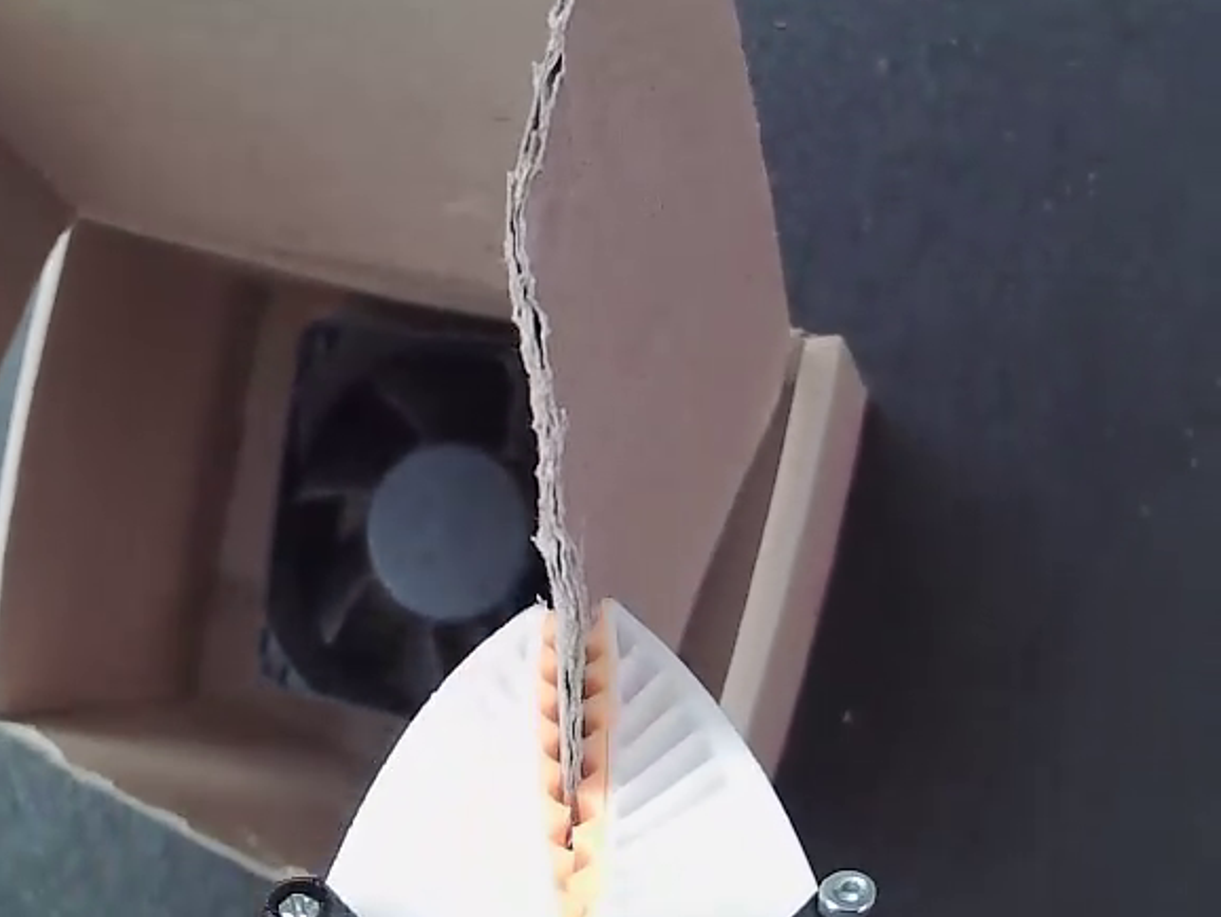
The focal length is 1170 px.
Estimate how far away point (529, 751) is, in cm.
12.2
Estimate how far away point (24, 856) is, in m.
0.344
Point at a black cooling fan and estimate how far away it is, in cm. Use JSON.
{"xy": [406, 560], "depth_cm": 27.5}
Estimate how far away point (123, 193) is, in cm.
23.7
